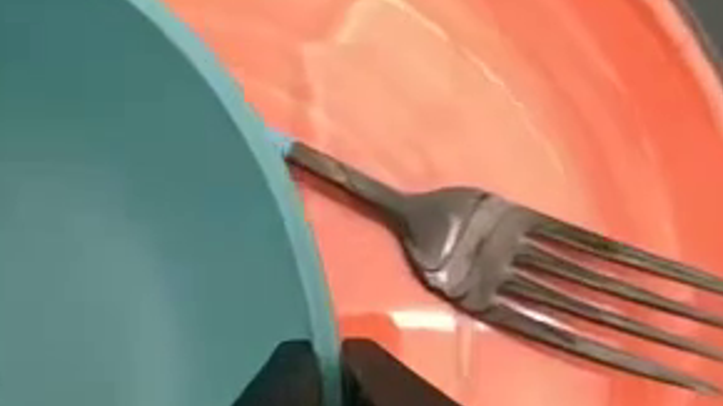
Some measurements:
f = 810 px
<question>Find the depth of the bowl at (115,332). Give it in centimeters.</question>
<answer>14.3 cm.</answer>
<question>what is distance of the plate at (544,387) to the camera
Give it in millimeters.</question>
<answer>168 mm.</answer>
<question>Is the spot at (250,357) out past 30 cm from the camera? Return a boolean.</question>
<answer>False</answer>
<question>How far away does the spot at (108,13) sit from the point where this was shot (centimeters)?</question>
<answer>11.5 cm.</answer>
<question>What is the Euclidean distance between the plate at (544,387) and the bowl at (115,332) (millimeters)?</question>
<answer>86 mm.</answer>
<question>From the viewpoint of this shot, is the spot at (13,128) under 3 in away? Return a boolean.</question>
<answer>False</answer>
